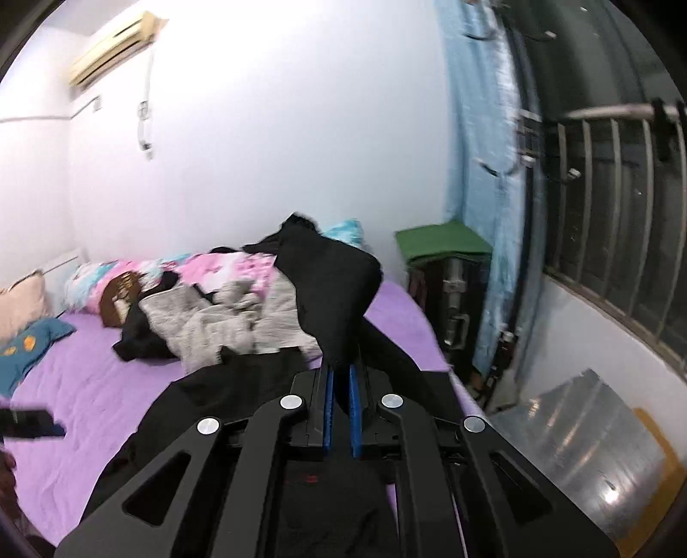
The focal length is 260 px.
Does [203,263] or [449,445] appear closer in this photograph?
[449,445]

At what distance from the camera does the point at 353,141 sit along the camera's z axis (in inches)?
42.47

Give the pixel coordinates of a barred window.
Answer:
[610, 232]

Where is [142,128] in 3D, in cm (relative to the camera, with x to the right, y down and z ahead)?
(-111.7, -89.7, 98.8)

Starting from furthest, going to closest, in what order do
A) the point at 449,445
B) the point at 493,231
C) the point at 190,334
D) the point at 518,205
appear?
the point at 493,231 > the point at 190,334 > the point at 518,205 > the point at 449,445

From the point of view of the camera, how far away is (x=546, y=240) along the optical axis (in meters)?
0.69

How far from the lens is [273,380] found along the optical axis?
0.57 metres

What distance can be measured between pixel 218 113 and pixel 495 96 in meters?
1.21

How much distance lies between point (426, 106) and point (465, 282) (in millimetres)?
824

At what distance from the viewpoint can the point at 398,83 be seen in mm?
929

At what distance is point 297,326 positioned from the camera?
0.78 metres

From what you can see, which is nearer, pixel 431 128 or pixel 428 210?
pixel 431 128

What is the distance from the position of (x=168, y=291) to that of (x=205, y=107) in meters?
0.97

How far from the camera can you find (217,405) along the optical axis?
19.86 inches

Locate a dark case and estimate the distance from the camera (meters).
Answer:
[469, 303], 0.911 meters

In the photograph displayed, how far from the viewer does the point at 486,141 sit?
2.508ft

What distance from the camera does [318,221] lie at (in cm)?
125.4

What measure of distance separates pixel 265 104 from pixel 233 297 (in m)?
0.91

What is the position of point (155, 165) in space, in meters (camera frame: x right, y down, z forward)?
(-1.013, -0.672, 1.090)
